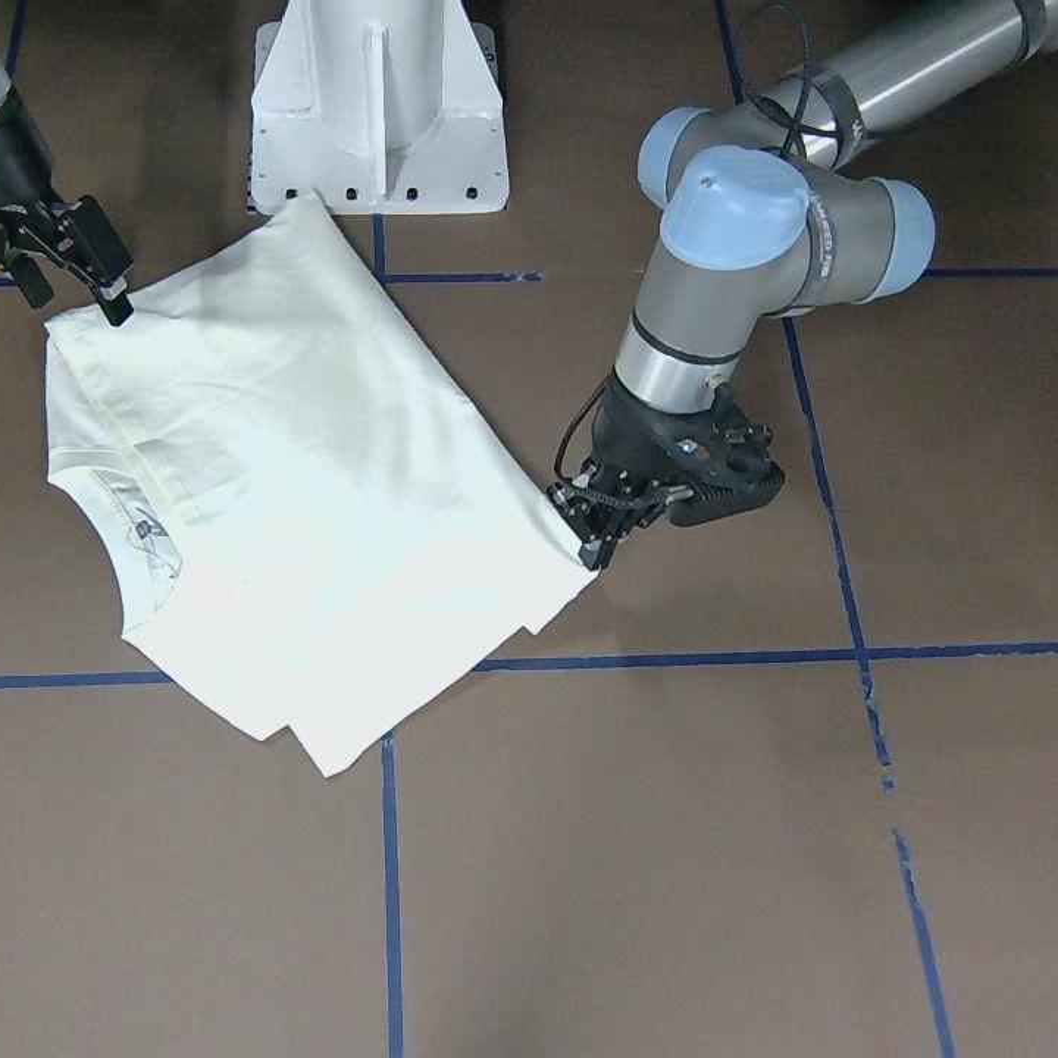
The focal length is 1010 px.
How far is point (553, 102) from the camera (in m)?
1.112
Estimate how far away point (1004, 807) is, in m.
0.809
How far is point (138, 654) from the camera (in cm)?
82.4
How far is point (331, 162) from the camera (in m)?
1.042
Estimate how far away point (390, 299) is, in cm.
97.1
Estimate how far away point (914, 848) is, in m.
0.790
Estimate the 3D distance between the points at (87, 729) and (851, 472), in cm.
69.9
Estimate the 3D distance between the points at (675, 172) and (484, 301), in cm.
29.7
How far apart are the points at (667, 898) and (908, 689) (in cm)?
27.4
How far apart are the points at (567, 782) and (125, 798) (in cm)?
34.4
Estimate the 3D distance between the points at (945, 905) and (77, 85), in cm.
113.3
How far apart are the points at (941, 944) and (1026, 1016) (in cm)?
7.6
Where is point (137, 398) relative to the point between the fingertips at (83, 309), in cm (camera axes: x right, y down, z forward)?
0.9, 5.6, 11.1
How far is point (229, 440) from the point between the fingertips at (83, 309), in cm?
16.8
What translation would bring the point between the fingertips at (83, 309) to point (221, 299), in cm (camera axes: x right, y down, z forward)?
7.6, -4.3, 14.7
